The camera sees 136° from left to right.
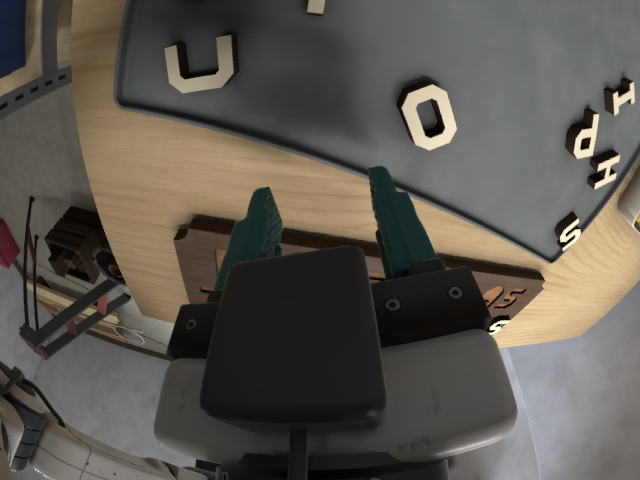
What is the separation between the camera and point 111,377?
2115 mm

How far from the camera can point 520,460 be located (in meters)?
0.80

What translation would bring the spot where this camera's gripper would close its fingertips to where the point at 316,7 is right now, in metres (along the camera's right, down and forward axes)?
(-0.004, -0.110, -0.040)

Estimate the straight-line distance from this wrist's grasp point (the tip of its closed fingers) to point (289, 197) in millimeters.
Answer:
83

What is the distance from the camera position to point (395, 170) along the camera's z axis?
210 millimetres

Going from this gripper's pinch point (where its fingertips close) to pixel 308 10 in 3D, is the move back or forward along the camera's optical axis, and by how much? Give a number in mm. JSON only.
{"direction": "back", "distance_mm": 39}

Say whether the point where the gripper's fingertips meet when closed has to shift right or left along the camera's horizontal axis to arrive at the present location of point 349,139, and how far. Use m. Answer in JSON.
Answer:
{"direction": "right", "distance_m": 0.021}

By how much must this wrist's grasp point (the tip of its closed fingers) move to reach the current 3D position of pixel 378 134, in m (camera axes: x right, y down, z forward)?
(0.043, -0.054, 0.033)

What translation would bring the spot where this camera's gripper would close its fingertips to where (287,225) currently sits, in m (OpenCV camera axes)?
(-0.033, 0.012, 0.099)

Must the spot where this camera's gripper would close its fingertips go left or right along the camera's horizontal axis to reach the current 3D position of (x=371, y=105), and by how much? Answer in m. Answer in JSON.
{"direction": "right", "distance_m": 0.035}

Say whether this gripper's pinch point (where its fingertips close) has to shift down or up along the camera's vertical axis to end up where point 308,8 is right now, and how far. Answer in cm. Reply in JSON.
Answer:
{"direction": "up", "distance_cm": 11.0}

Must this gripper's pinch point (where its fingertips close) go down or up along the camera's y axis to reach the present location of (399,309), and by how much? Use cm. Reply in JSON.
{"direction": "down", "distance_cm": 4.4}

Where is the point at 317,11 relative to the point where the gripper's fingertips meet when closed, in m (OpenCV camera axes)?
(-0.003, -0.109, -0.038)

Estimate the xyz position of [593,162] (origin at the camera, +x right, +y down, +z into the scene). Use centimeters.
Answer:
(30.3, -8.6, 17.7)

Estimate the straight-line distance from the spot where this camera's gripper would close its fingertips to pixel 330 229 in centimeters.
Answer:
10.4

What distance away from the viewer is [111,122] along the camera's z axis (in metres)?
0.17

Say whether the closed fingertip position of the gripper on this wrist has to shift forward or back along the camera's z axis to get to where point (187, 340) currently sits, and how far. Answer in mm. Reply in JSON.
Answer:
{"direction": "back", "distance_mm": 85}
